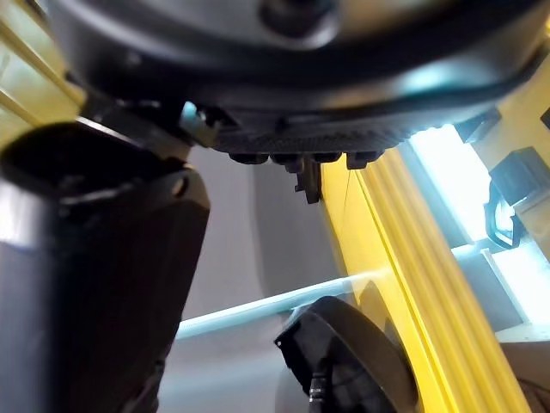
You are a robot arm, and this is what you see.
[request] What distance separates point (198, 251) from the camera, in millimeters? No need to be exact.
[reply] approx. 76 millimetres
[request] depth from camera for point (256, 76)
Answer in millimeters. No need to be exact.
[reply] approx. 45 millimetres
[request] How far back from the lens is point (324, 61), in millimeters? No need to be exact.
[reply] approx. 44 millimetres
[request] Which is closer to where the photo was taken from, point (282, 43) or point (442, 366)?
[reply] point (282, 43)
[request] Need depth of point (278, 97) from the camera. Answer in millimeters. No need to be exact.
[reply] approx. 49 millimetres
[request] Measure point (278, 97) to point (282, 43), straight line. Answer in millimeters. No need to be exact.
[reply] approx. 9 millimetres
